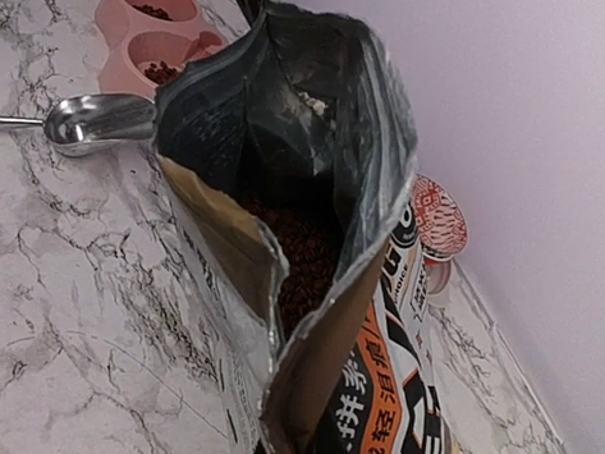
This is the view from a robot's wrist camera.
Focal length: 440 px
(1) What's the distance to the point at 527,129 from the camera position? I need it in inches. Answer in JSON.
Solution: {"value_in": 22.4}
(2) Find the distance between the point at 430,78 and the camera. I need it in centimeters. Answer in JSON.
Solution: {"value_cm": 66.8}
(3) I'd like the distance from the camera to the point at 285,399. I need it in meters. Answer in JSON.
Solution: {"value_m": 0.080}
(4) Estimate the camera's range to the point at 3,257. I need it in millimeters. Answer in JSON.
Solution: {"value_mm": 291}
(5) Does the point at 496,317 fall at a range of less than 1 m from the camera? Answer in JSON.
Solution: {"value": true}
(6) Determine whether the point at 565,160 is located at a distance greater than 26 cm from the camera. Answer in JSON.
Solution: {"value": true}
